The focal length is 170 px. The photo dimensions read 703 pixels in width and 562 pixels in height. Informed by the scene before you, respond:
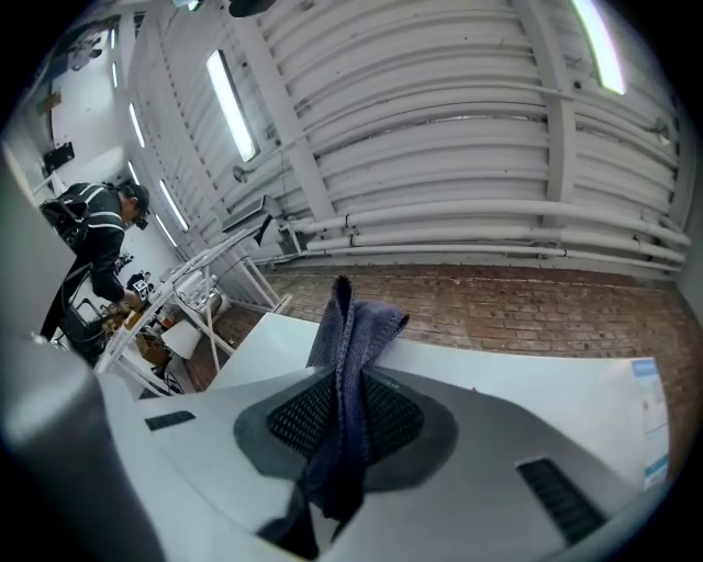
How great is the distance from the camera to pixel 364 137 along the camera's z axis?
104.4 centimetres

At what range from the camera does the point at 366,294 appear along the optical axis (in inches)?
45.02

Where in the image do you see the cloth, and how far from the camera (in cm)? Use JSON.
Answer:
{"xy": [348, 329], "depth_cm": 10.9}

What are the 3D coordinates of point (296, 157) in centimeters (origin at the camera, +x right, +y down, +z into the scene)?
(-44.7, -107.4, 115.8)

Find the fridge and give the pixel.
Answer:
[526, 383]

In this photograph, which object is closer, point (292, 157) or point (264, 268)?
point (292, 157)

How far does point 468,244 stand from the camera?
36.43 inches

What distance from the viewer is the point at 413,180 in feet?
3.706

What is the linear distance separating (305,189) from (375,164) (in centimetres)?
62.8

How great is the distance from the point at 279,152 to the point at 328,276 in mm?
1192

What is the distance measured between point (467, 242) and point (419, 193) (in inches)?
22.27

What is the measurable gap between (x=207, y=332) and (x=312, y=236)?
119.3 cm

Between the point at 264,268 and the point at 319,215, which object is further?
the point at 264,268

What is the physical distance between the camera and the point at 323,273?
5.057ft

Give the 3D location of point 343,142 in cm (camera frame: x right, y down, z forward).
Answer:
(-4.9, -117.4, 111.3)

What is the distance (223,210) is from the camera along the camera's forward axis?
86.45 inches

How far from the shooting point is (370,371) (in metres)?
0.098

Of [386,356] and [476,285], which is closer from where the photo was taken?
[386,356]

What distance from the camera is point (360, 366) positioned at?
10.1 centimetres
